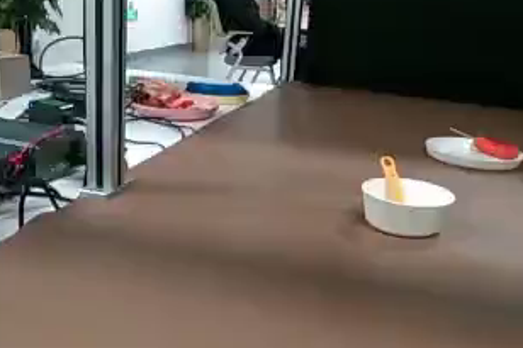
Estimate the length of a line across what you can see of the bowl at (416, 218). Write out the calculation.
Real size ≈ 10.3 cm
Edges: (364, 207), (447, 207)
Size in pixels = 447 - 364 = 83 px
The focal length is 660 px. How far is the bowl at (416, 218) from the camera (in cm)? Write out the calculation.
Distance = focal length × real size / size in pixels = 660 × 10.3 / 83 = 81.9 cm
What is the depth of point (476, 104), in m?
1.859
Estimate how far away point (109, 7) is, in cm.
81.4
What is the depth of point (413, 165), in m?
1.168
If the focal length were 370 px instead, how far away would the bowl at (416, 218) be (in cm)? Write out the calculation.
Distance = focal length × real size / size in pixels = 370 × 10.3 / 83 = 45.9 cm
